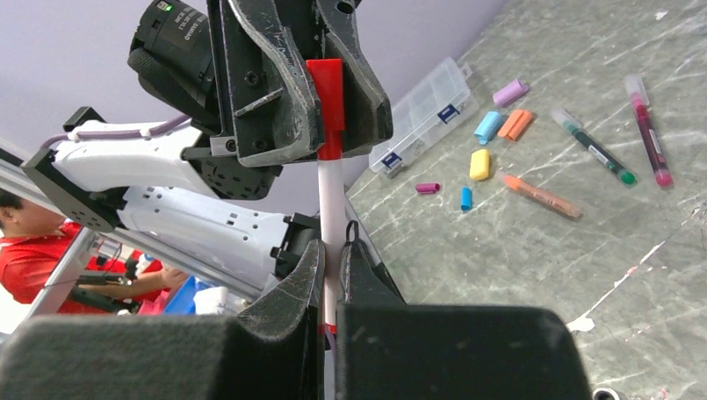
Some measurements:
Q1. Which is the more faraway one, the spot at pixel [601, 390] or the spot at pixel [326, 66]?
A1. the spot at pixel [601, 390]

Q2. how far apart the spot at pixel [326, 66] and the spot at pixel [653, 331]
A2. 0.299 metres

Q3. The spot at pixel [653, 331] closer than the spot at pixel [130, 302]? Yes or no?
A3. yes

Q4. Let me check the distance from the spot at pixel [130, 302] to the spot at pixel [32, 134].
A4. 0.792 metres

Q5. How far off is the spot at pixel [690, 321] from whoever took this picture?
A5. 0.255 metres

Q6. Can you tell if the spot at pixel [32, 134] is closer to the camera than the spot at pixel [147, 173]? Yes or no?
A6. no

